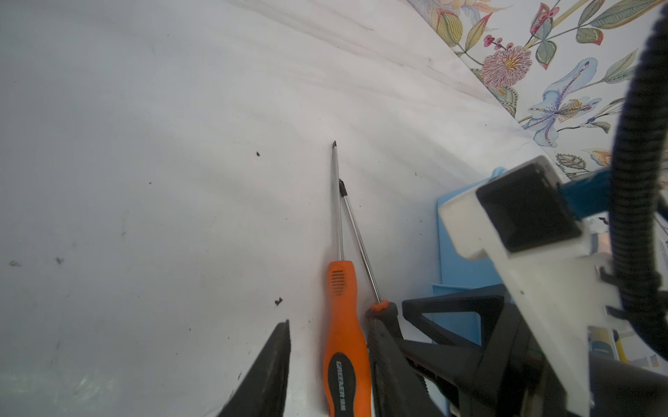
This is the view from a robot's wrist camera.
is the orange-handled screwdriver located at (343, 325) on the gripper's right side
yep

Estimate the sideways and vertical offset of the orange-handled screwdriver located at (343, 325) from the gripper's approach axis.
0.010 m to the right / 0.051 m down

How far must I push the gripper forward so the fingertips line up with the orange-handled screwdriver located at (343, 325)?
0.044 m

